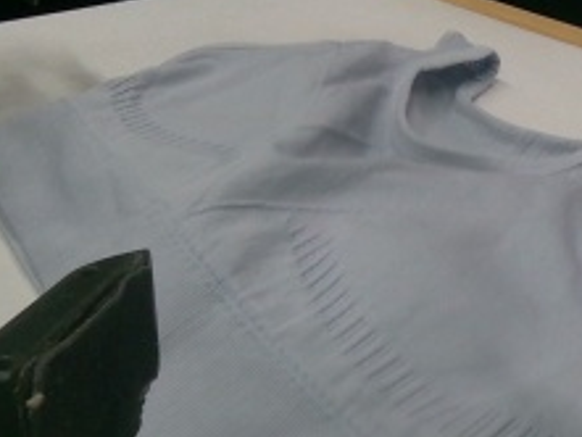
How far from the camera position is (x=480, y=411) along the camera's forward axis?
173 mm

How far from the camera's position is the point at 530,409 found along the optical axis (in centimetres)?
17.0

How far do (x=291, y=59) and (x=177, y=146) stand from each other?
0.103 m

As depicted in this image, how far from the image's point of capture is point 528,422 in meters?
0.166

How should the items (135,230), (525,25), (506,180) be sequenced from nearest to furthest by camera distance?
(135,230) < (506,180) < (525,25)

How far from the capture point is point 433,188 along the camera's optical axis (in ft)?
0.868

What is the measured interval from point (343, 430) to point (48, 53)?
0.408 meters

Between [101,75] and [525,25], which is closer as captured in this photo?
[101,75]

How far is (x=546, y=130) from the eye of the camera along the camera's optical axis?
0.340m

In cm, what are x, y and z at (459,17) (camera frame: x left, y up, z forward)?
(-15.3, 18.1, 51.4)

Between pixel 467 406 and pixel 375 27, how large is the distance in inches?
15.41

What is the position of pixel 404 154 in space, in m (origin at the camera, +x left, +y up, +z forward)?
(-0.059, 0.033, 0.292)

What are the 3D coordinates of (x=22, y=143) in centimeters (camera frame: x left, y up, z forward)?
(13.5, 3.8, 30.4)

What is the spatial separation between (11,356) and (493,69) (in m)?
0.379

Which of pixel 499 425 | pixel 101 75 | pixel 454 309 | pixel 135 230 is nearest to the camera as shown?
pixel 499 425

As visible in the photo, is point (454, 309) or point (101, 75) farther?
point (101, 75)

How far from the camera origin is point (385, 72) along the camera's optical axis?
0.335 m

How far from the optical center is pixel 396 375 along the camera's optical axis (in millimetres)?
185

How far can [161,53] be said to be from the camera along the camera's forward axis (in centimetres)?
46.1

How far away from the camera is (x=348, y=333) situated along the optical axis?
0.198m

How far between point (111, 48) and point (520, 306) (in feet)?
1.273

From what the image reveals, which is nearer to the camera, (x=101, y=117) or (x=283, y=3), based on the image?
(x=101, y=117)

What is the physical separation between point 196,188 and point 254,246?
0.041m
